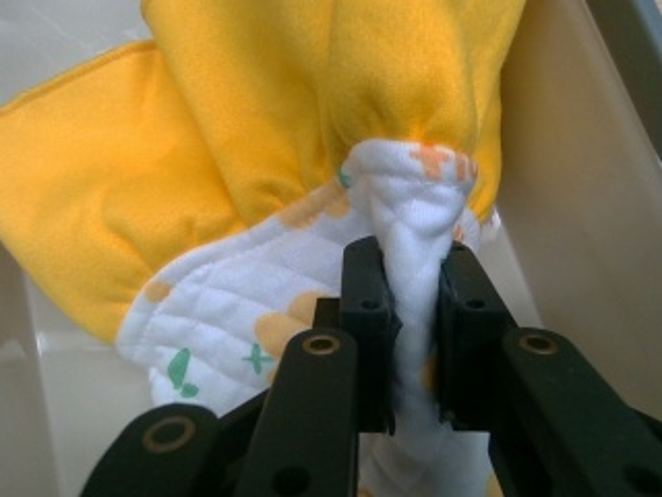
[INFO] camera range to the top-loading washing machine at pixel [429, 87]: Not in frame.
[INFO] yellow-and-white cloth visible: YES.
[INFO] pixel [137, 166] observed depth: 13.2 cm.
[INFO] pixel [112, 129] observed depth: 14.3 cm.
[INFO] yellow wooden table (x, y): Not in this picture.
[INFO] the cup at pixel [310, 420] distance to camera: Not in the image.
